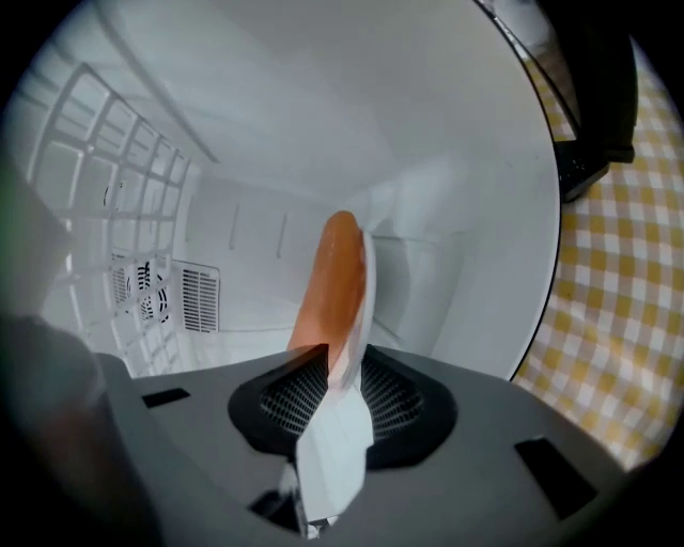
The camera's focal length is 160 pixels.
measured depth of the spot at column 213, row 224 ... 16 centimetres.
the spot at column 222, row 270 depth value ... 18 centimetres.
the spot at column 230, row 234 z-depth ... 17 centimetres.
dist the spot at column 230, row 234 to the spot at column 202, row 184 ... 7 centimetres.
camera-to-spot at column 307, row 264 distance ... 21 centimetres.
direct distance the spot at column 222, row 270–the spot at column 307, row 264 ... 11 centimetres.
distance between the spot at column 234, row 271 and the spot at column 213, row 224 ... 6 centimetres.
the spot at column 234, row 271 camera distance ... 18 centimetres.
